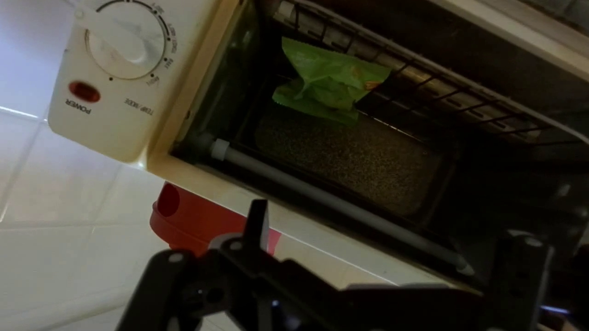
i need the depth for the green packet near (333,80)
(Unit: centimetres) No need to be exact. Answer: 27 centimetres
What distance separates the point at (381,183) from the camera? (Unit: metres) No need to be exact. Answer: 0.43 metres
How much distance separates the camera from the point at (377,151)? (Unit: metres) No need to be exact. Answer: 0.43 metres
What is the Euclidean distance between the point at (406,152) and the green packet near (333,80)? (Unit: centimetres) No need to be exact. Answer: 20 centimetres
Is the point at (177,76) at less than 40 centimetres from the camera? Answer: yes
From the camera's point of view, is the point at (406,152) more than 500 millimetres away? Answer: no
